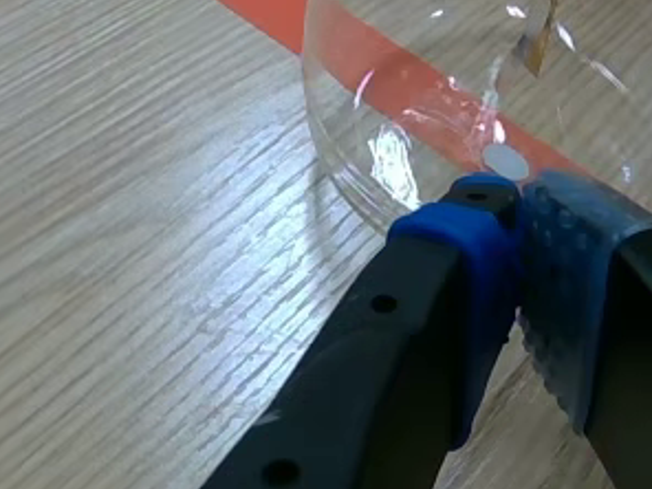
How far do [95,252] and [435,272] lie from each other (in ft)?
0.34

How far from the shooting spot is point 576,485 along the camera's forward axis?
157 mm

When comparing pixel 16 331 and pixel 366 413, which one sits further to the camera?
pixel 16 331

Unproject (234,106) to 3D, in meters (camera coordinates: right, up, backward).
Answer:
(-0.021, 0.033, -0.209)

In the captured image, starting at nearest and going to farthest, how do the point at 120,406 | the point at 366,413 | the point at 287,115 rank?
the point at 366,413, the point at 120,406, the point at 287,115

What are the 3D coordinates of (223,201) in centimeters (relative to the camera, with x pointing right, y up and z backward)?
(-2.2, 1.0, -19.4)

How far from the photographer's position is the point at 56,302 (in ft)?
0.59

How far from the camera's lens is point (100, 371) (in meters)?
0.17

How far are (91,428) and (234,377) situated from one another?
1.04 inches

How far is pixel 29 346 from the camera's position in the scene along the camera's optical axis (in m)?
0.17

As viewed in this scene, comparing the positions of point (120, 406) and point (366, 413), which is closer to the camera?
point (366, 413)

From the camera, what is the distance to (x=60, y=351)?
0.17 meters

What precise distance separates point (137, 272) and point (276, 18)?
3.21 inches

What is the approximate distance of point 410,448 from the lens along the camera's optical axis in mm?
90

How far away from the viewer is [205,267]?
0.18m

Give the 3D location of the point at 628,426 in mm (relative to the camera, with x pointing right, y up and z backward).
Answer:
(36, -21, -100)

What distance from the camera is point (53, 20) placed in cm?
22.7

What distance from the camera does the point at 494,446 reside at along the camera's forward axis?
0.16 meters

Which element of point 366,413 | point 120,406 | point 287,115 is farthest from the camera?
point 287,115

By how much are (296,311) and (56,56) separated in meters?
0.09

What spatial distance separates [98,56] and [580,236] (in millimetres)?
150
